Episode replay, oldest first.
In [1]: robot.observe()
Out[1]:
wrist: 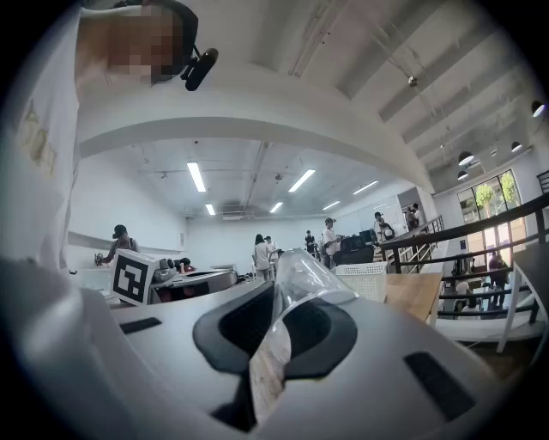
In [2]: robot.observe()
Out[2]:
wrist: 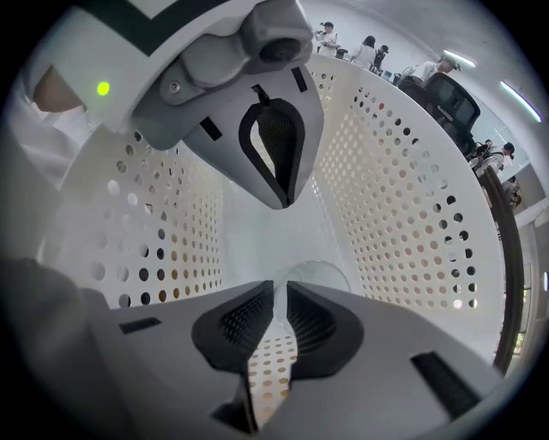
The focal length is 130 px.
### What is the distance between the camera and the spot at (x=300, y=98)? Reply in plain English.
Approximately 0.08 m.

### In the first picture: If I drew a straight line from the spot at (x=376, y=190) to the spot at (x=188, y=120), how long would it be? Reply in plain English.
About 6.34 m apart.

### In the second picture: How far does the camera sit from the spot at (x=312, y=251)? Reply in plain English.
Depth: 0.26 m.

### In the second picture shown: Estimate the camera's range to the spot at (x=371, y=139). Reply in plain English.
I'd say 0.15 m.

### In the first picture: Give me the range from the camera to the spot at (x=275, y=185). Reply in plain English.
Looks like 4.91 m.

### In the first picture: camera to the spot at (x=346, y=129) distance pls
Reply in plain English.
I'd estimate 1.36 m.

